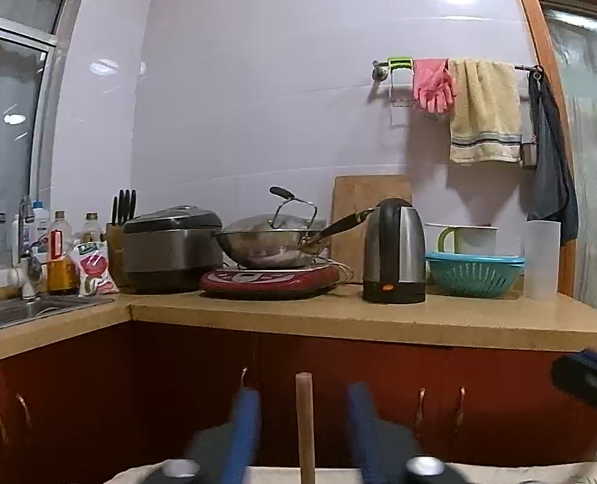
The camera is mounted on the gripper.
### Check whether the distance from the camera to the L-shaped counter at <419, 315> is below 28 cm.
No

### Check whether the distance from the camera to the point at <554, 143> is below 40 cm.
No

### Check whether the distance from the camera to the point at <331, 17> is below 200 cm.
Yes

### Check whether the distance from the camera to the point at <575, 452> is below 90 cm.
Yes

### Check whether the distance from the camera to the point at <19, 441> is below 25 cm.
No

